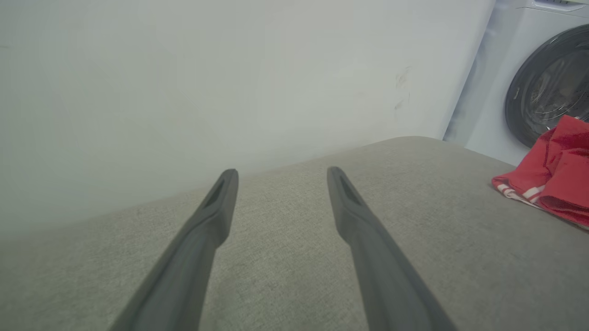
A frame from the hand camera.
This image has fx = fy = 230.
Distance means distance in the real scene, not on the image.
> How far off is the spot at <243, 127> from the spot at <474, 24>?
About 85.9 cm apart.
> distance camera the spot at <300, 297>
16.0 cm.
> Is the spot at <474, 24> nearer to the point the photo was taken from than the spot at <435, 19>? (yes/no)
No
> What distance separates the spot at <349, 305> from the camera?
Its depth is about 15.6 cm.
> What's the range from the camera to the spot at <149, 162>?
It's about 38.0 cm away.
